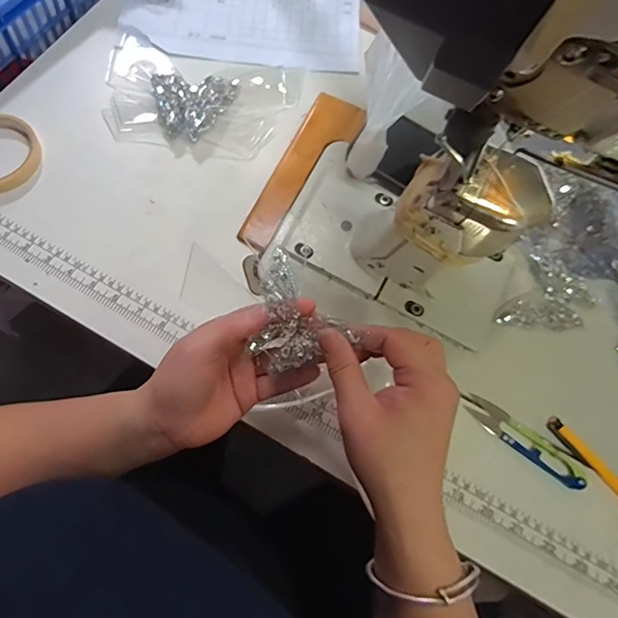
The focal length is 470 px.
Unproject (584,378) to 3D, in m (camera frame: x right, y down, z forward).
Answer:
(0.243, 0.058, 0.469)

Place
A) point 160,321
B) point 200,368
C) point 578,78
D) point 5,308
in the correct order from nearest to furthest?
point 578,78, point 200,368, point 160,321, point 5,308

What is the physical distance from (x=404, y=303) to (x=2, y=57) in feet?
1.74

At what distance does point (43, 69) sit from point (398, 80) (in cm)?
39.6

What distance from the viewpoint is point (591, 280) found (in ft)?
1.53

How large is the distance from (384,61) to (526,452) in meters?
0.36

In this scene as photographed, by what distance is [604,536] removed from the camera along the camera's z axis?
1.432ft

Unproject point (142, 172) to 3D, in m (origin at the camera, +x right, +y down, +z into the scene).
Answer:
(-0.175, -0.144, 0.459)

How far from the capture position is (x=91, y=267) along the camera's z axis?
419 mm

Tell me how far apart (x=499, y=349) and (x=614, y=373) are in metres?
0.10

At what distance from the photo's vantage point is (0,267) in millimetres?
406

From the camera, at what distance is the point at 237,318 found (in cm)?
31.8

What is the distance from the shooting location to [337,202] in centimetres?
45.9

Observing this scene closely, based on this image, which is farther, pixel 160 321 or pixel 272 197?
pixel 272 197

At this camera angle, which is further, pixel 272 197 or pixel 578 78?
pixel 272 197

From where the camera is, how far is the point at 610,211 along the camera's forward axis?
0.43 m

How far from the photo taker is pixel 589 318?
46.6cm

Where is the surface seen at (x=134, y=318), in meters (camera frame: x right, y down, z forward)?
(-0.160, 0.008, 0.414)

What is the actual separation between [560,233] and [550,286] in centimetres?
5.9

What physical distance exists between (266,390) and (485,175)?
20.7cm

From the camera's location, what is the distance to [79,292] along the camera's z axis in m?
0.41

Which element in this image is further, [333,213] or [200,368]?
[333,213]

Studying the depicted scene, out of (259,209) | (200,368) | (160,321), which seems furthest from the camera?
(259,209)
